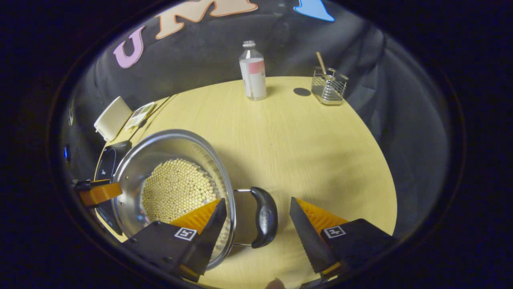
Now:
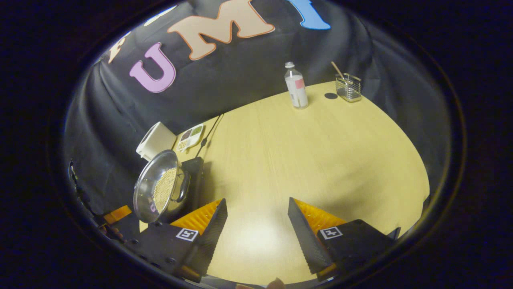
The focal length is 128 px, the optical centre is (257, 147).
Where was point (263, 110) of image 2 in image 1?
[213, 95]
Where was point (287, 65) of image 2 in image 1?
[245, 43]
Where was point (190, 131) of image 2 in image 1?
[142, 108]
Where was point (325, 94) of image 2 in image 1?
[295, 89]
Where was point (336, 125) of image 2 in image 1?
[288, 130]
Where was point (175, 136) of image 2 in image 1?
[131, 112]
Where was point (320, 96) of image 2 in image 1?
[287, 90]
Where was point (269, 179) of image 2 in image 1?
[176, 184]
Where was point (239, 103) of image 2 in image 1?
[194, 85]
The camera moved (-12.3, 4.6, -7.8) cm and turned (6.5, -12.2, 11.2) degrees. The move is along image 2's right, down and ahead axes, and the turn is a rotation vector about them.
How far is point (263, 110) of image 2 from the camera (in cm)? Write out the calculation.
In image 1: (213, 95)
Lens distortion: too large to triangulate
Depth by eye ≈ 51.5 cm
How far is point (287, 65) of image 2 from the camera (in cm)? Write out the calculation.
In image 1: (245, 43)
Lens distortion: too large to triangulate
Depth by eye ≈ 32.1 cm
